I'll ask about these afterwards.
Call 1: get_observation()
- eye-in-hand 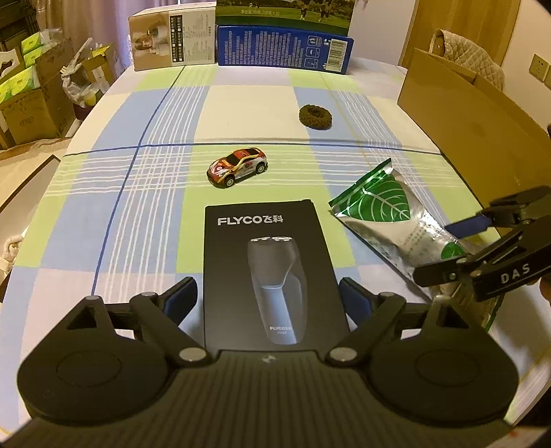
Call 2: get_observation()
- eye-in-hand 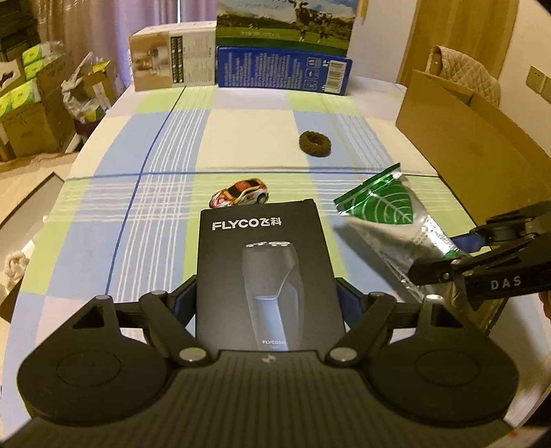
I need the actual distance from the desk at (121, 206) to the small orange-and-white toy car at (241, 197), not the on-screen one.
5 in.
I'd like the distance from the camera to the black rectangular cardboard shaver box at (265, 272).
5 in.
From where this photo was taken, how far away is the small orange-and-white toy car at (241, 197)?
10 in.
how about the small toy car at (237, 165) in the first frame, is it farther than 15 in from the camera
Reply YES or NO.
NO.
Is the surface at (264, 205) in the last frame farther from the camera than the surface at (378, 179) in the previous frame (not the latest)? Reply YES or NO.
NO.
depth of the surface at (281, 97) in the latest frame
18 in.
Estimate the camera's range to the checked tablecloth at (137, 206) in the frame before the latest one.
9 in.
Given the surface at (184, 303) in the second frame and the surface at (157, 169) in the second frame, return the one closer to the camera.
The surface at (184, 303) in the second frame.
